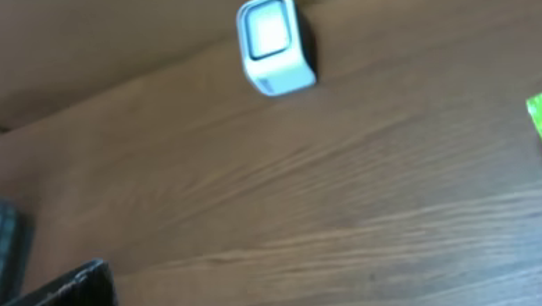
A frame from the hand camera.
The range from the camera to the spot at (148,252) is 70 centimetres.
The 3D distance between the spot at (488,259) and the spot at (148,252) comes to 48 centimetres.
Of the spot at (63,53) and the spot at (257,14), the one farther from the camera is the spot at (63,53).
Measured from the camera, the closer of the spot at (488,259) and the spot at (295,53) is the spot at (488,259).
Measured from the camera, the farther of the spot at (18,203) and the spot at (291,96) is the spot at (18,203).
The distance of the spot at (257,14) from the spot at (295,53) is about 9 centimetres.
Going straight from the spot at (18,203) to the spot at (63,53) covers 31 centimetres.
